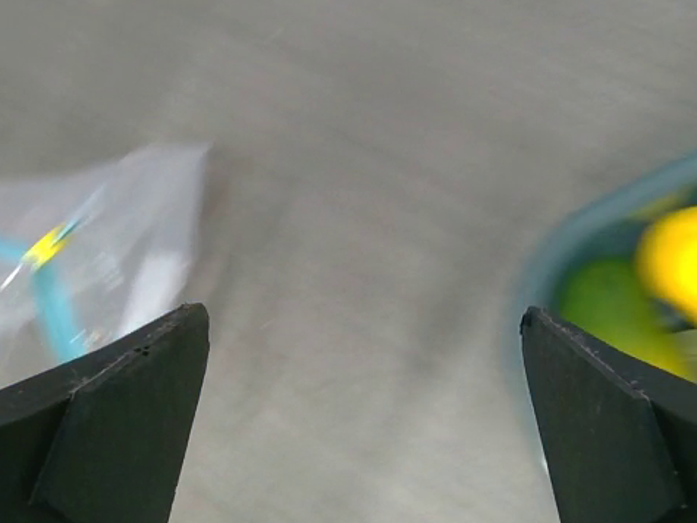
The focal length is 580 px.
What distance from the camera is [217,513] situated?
394 mm

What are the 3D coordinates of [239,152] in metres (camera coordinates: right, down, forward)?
(-0.077, -0.078, 0.414)

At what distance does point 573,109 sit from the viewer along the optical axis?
1.191 ft

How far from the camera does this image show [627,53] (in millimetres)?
358

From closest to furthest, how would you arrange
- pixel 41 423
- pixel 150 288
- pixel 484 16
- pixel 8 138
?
pixel 41 423 → pixel 484 16 → pixel 150 288 → pixel 8 138

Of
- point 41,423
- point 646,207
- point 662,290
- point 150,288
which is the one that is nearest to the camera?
point 41,423

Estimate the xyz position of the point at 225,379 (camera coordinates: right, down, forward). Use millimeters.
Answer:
(-85, 81, 402)

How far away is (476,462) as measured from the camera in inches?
14.09

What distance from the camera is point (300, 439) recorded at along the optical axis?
385 mm

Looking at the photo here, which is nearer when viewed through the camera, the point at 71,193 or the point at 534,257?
the point at 534,257

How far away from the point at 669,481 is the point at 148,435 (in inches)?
3.55

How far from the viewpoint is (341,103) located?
1.312 ft

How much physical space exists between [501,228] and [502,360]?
8.4 cm

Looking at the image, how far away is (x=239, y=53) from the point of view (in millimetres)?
422

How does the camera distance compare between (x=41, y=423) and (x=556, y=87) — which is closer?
(x=41, y=423)

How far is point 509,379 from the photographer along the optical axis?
358 mm

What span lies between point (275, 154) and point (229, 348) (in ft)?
0.456

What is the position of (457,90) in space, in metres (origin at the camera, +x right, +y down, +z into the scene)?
(0.073, -0.115, 0.382)

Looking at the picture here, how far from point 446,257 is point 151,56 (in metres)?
0.271

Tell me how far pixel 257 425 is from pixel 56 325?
17.4 centimetres

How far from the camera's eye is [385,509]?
36.9 cm

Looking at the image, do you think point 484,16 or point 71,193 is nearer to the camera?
point 484,16

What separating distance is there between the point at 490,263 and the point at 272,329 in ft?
0.503
